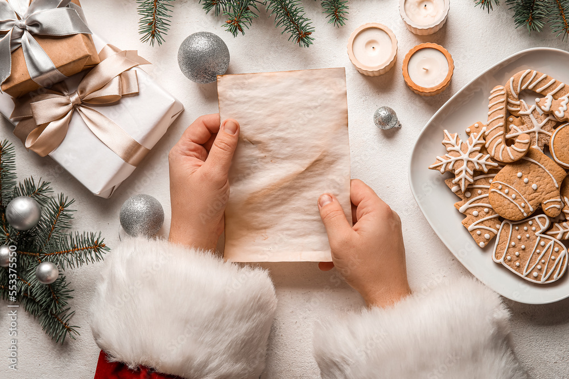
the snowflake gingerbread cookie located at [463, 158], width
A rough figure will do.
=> 7 cm.
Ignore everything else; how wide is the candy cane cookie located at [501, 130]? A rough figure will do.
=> 5 cm.
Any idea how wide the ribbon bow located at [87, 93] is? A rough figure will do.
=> 18 cm.
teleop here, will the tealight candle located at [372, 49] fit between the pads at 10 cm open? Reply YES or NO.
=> YES.
